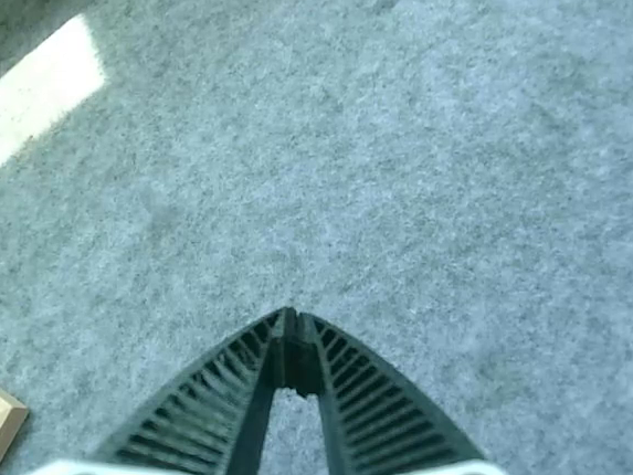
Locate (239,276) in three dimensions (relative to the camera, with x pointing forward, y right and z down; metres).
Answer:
(0.193, -0.030, 0.015)

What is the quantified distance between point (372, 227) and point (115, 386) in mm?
114

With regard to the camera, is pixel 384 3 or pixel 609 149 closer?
pixel 609 149

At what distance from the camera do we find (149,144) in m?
0.238

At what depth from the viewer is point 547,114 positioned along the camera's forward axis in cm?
18.0

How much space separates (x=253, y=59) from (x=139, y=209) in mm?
90

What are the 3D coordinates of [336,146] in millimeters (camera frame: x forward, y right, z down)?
(203, 8, -37)

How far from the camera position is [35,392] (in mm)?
202

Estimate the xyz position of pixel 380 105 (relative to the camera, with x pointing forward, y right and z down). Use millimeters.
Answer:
(205, 27, -55)

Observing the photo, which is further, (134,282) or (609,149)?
(134,282)

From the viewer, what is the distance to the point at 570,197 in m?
0.165

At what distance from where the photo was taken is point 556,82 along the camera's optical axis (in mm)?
184

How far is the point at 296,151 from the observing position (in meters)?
0.209

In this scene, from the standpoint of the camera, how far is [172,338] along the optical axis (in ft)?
0.629

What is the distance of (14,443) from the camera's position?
0.640 ft

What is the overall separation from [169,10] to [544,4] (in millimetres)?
193

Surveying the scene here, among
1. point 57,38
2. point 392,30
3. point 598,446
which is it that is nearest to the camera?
point 598,446

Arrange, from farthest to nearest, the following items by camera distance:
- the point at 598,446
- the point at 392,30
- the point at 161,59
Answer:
the point at 161,59 → the point at 392,30 → the point at 598,446

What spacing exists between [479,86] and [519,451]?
13.0cm

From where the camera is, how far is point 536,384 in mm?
148

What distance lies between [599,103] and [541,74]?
24 millimetres

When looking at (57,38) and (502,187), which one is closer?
(502,187)

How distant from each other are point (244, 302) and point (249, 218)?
3.5 centimetres
